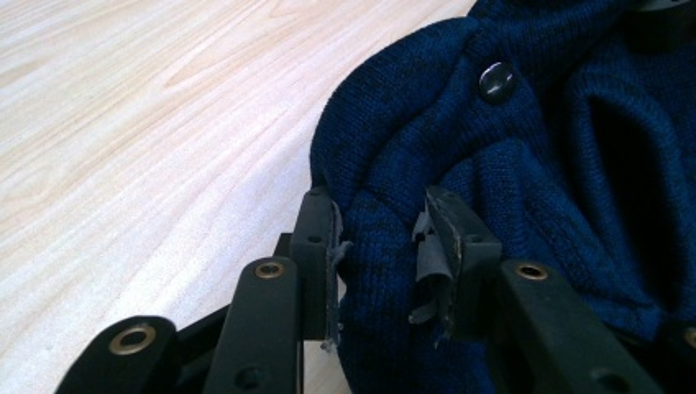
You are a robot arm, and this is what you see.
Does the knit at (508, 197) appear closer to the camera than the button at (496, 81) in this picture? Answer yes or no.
yes
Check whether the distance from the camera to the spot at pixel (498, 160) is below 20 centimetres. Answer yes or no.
yes
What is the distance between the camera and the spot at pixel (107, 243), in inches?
5.7 inches
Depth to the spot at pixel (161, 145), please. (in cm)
16.7 centimetres
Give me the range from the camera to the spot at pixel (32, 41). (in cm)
18.5 centimetres
